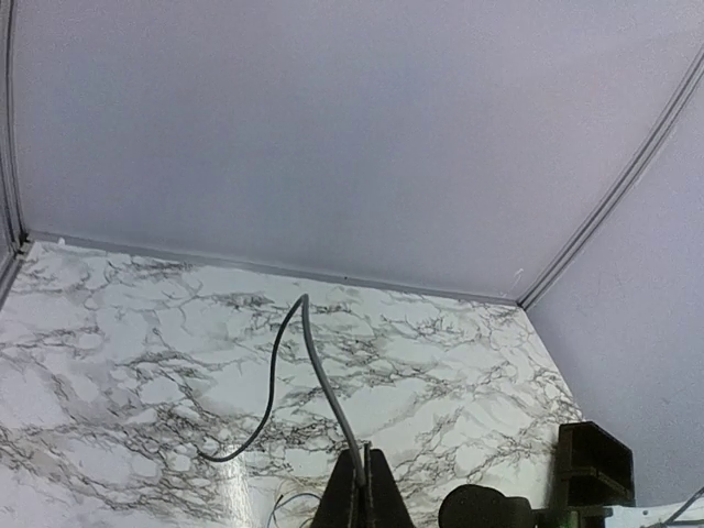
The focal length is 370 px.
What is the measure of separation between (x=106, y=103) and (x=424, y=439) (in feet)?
2.21

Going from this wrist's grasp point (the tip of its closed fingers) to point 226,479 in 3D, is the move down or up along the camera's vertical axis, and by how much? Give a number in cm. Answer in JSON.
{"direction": "down", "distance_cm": 18.8}

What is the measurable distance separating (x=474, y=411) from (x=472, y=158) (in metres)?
0.44

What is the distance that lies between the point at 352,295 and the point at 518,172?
1.313 feet

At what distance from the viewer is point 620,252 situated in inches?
29.11

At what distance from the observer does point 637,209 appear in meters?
0.70

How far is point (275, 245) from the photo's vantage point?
648 millimetres

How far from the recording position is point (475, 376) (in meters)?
0.67

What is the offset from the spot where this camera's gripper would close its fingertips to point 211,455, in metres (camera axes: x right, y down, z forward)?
(-0.176, 0.166, 0.289)

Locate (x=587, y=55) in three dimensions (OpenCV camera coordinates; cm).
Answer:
(40.5, -38.2, 49.5)

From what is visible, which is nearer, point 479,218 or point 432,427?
point 432,427

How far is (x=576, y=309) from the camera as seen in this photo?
834 mm

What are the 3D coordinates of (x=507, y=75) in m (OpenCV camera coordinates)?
(0.239, -0.315, 0.507)

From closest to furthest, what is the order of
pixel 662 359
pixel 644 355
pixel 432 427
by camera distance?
pixel 432 427 < pixel 662 359 < pixel 644 355

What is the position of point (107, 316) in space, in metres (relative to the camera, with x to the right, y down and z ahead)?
(-0.360, 0.064, 0.446)

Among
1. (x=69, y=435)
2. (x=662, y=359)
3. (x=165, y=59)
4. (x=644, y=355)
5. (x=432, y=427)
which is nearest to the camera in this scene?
(x=69, y=435)

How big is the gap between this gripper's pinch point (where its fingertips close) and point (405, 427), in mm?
474

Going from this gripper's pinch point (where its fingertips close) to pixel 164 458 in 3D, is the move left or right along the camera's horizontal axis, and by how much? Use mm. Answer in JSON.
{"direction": "left", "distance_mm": 226}

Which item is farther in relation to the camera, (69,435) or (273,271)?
(273,271)

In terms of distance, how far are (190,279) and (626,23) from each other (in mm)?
901

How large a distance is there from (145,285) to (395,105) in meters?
0.47

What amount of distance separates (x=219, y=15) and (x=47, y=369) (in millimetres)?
497

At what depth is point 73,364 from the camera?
372 mm

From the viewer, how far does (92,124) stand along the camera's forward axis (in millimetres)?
410

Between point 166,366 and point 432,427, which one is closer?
point 166,366

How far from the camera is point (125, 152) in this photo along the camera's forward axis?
0.46 meters

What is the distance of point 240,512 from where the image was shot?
0.34m
